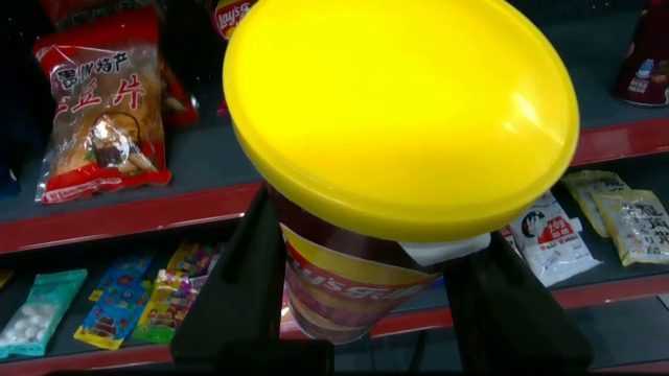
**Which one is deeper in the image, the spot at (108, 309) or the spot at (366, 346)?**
the spot at (366, 346)

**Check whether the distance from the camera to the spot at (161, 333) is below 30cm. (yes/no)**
no

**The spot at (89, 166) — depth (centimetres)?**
42.8cm

